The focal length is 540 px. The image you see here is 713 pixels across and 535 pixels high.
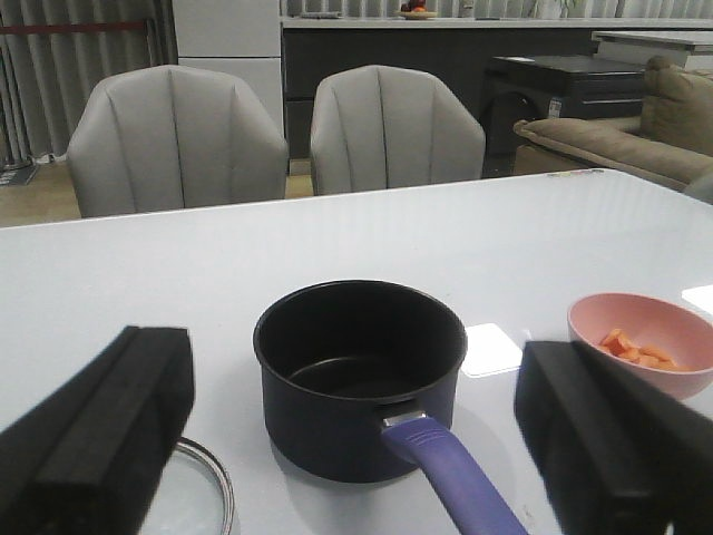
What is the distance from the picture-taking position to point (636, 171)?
62.46 inches

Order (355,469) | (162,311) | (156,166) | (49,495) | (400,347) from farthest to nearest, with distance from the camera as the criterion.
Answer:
(156,166) > (162,311) > (400,347) > (355,469) > (49,495)

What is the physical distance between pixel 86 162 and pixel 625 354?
108.5 centimetres

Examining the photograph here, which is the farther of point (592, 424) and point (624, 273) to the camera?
point (624, 273)

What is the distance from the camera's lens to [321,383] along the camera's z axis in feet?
1.657

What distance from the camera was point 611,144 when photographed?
1.662 m

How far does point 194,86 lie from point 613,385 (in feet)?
4.506

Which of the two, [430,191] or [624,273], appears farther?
[430,191]

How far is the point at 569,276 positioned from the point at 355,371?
356 millimetres

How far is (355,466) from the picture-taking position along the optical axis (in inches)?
15.55

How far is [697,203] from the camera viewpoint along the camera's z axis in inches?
39.30

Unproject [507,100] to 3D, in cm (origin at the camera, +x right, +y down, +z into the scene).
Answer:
(62.2, -58.8, 227.7)

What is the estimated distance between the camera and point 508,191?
1.042 metres

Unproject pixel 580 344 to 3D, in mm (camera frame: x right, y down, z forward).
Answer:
(40, 18, 98)

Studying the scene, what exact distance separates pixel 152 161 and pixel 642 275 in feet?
3.475

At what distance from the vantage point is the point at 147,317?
61.2 centimetres

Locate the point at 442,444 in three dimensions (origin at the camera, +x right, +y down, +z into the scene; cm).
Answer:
(4.9, 11.6, 31.7)

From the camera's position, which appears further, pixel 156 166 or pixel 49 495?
pixel 156 166

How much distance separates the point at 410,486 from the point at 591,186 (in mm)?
838

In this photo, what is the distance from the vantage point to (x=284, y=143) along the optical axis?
1302 mm

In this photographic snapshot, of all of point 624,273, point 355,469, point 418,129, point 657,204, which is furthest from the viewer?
point 418,129

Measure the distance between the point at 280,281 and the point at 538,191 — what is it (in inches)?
22.99

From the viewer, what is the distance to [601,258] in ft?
2.555
